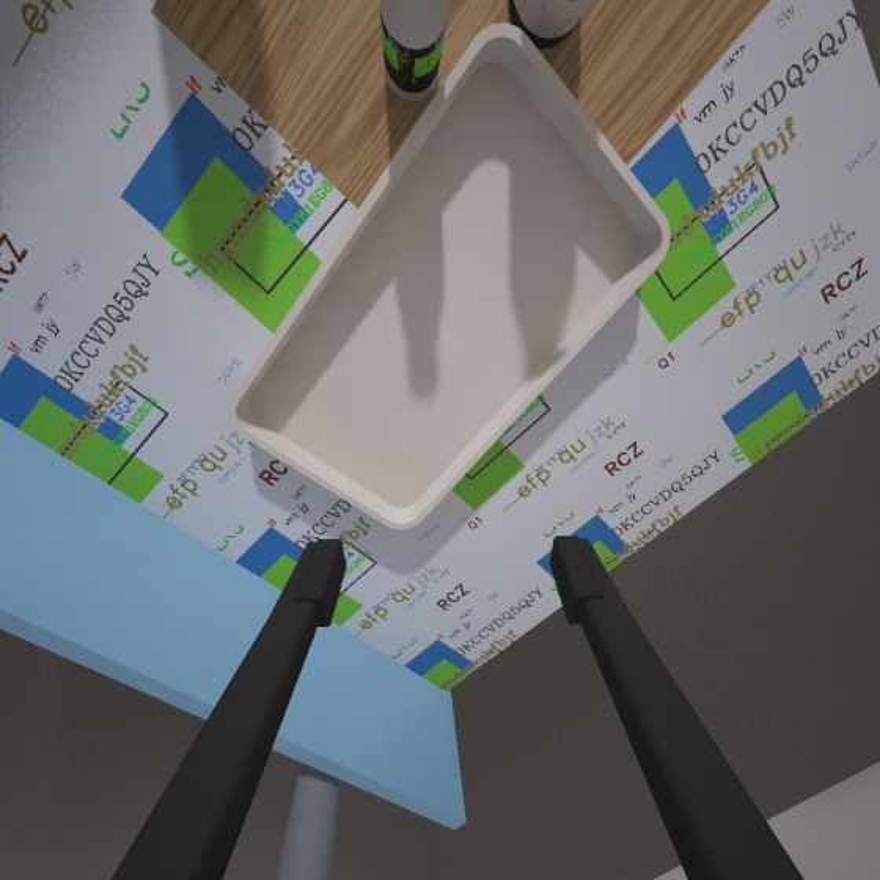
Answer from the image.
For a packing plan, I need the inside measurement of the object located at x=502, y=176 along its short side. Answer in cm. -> 22.2
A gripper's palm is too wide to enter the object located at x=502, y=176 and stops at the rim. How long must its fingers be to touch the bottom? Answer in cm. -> 3.4
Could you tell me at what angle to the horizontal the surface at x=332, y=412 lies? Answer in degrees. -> 0
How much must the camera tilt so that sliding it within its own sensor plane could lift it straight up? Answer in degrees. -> 67
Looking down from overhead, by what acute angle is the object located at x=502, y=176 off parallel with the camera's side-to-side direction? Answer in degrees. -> 50
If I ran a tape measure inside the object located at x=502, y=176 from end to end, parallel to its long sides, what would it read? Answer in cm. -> 39.6
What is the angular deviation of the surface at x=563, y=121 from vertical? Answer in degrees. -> 1
